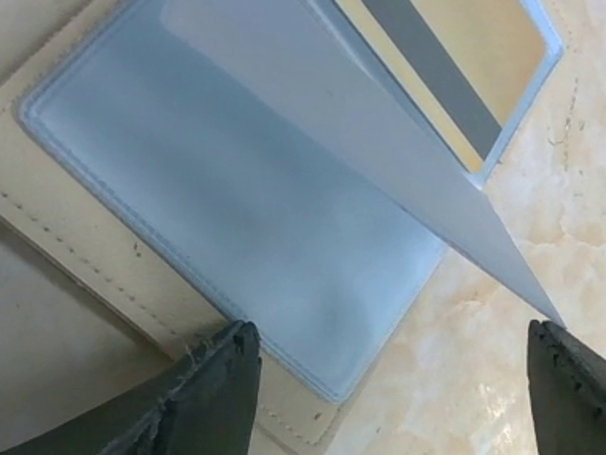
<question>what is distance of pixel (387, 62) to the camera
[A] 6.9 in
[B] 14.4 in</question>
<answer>[A] 6.9 in</answer>
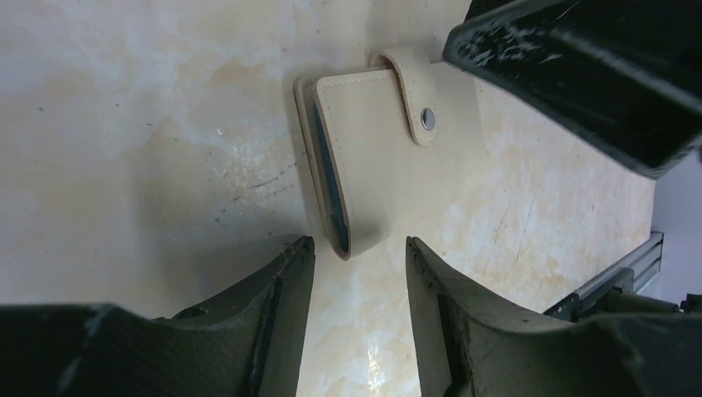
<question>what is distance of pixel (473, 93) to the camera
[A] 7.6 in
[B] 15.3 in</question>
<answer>[A] 7.6 in</answer>
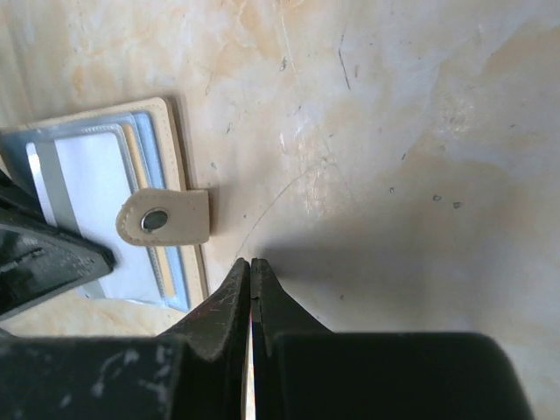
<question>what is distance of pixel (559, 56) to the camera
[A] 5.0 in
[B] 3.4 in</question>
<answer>[B] 3.4 in</answer>
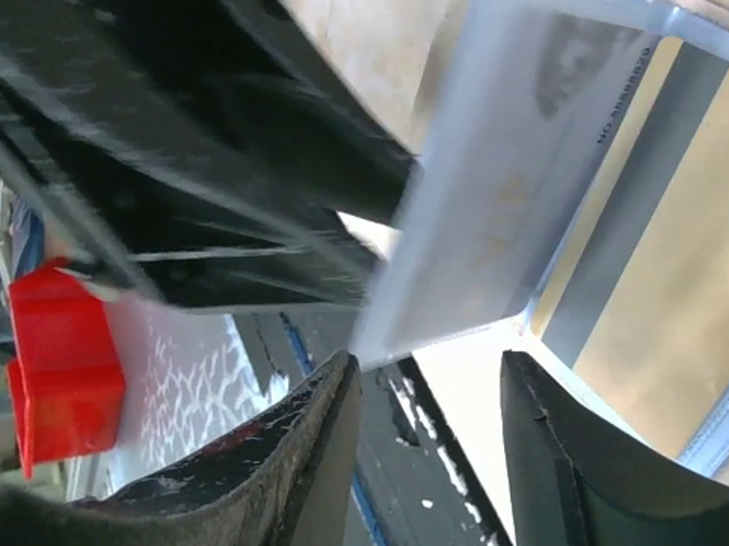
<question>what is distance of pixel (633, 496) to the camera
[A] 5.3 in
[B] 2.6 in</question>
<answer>[B] 2.6 in</answer>
